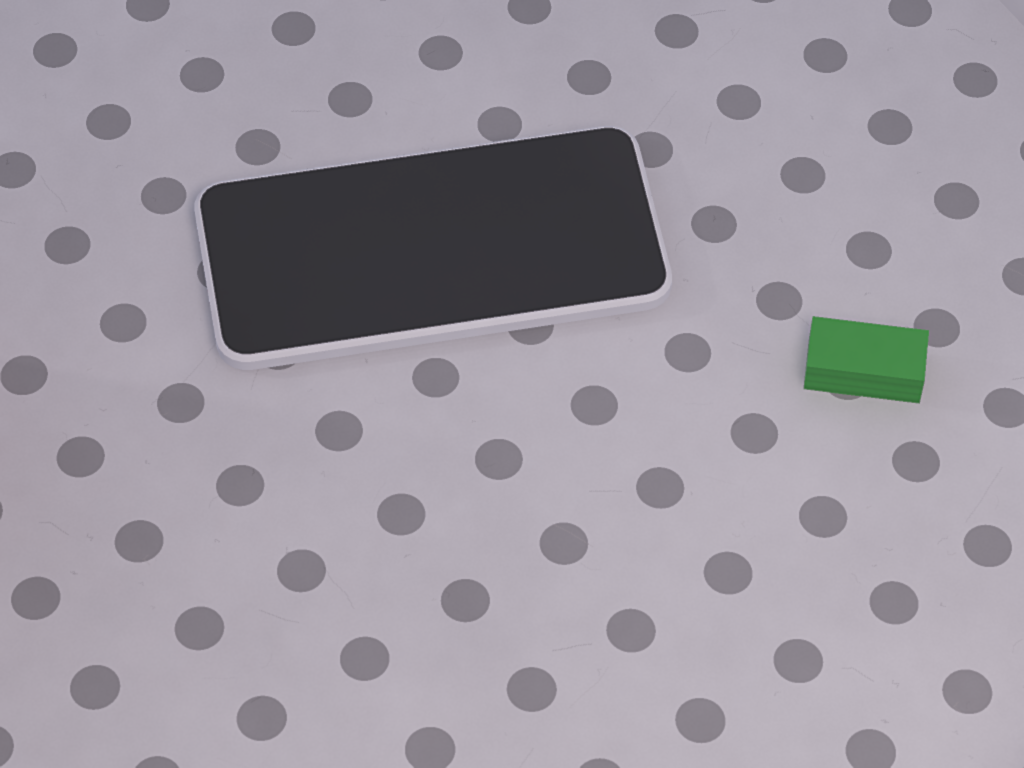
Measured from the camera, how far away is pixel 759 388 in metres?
1.09

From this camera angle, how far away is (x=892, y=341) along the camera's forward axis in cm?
108.3

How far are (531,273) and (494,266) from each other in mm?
13

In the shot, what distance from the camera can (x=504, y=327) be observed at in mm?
1096

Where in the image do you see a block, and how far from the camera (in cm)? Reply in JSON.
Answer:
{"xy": [866, 359], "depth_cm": 107.9}

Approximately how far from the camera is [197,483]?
3.501 ft

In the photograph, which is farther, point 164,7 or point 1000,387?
point 164,7

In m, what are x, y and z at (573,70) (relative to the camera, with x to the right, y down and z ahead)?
(0.022, -0.112, 1.161)

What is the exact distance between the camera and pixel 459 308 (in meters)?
1.09

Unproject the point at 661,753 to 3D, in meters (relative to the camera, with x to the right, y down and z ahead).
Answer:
(0.047, 0.116, 1.016)

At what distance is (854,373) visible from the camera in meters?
1.08

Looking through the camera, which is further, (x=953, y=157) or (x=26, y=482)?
(x=953, y=157)

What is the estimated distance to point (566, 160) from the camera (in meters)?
1.13

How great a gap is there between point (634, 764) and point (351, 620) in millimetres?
103

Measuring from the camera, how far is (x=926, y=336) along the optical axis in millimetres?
1084

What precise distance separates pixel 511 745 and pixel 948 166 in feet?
0.90

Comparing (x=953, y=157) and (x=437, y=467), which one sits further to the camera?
(x=953, y=157)
